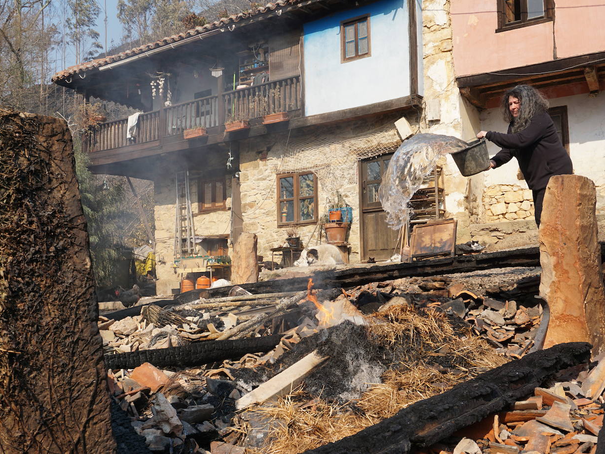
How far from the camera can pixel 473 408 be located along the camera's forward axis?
3315 millimetres

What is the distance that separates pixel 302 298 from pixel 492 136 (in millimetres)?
3239

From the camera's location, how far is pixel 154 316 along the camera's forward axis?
7229 millimetres

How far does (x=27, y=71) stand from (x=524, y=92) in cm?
1927

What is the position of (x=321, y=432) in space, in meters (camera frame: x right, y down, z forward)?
(0.13, 1.47, 3.88)

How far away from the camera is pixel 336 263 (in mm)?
12257

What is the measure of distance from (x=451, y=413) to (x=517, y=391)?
0.64 meters

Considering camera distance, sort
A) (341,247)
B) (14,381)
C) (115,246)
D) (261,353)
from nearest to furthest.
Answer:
(14,381) < (261,353) < (341,247) < (115,246)

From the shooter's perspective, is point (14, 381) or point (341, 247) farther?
point (341, 247)

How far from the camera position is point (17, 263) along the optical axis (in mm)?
2310

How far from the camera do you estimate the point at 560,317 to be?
15.3 feet

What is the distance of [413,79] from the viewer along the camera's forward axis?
40.7 ft

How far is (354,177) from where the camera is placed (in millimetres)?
13623

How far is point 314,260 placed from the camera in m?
12.4

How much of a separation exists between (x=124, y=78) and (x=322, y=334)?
15.4m

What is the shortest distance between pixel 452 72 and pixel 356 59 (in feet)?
7.89

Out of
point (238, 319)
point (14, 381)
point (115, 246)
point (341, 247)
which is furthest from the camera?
point (115, 246)

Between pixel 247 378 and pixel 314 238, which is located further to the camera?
pixel 314 238

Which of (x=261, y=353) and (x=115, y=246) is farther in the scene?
(x=115, y=246)

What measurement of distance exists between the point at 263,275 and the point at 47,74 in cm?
1962

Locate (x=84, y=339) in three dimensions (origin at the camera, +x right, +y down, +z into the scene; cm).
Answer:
(-98, 51, 244)

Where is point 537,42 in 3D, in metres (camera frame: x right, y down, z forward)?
(4.88, -3.84, 11.26)

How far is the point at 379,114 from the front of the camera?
1315 cm
